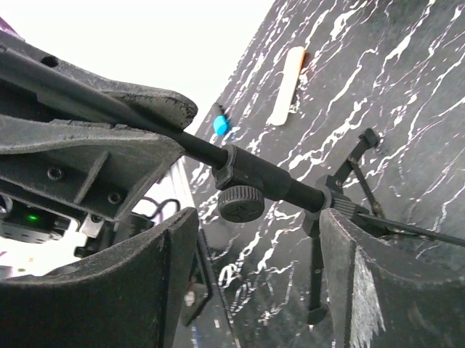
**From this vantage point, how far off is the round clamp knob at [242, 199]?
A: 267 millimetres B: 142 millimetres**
B: 142 millimetres

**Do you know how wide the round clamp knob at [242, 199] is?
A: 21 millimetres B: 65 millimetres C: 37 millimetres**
A: 21 millimetres

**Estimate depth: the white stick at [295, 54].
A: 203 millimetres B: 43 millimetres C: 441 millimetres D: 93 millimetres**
C: 441 millimetres

